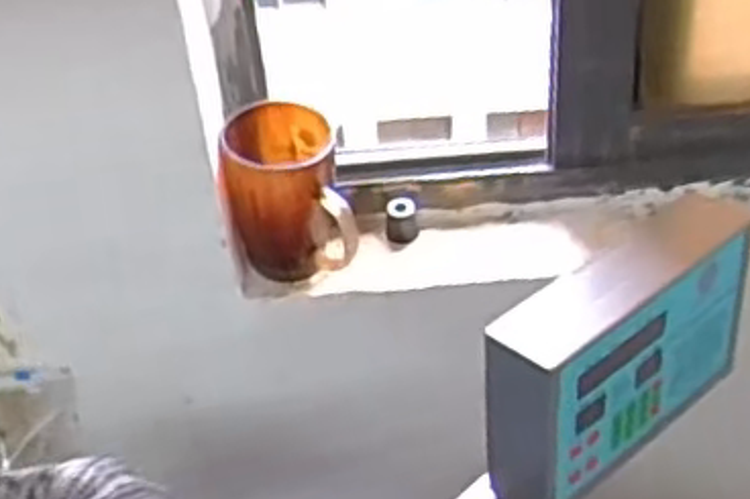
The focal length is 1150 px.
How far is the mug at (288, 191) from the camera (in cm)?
84.2
